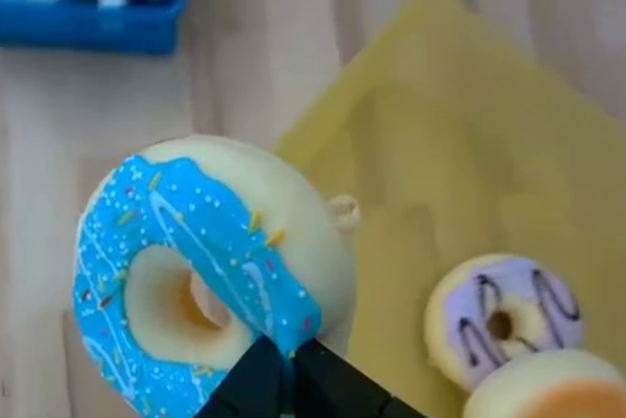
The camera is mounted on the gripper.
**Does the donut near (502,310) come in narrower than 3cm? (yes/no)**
No.

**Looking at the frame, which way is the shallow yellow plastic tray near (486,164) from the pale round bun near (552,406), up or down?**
up

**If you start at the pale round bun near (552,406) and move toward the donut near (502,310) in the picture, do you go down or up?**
up

